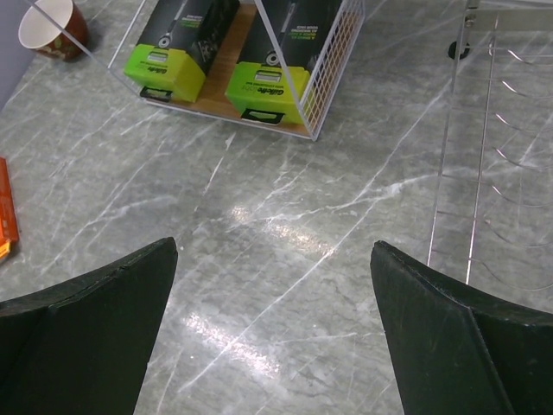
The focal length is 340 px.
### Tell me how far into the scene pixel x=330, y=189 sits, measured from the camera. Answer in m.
0.419

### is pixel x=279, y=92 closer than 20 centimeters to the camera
Nope

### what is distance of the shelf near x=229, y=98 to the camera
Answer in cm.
42.2

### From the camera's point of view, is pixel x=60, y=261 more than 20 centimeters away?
Yep

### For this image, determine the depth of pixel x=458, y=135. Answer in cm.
39.3

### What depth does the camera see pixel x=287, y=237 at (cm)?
41.9

